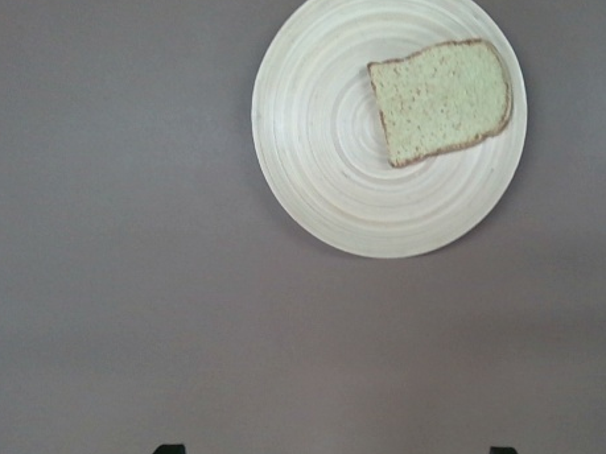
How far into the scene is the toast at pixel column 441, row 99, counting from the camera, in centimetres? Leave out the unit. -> 55.9
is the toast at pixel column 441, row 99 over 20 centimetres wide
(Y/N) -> N.
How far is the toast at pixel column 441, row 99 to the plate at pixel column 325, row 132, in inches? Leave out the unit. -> 5.4
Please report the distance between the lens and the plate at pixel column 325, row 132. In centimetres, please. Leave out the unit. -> 59.5
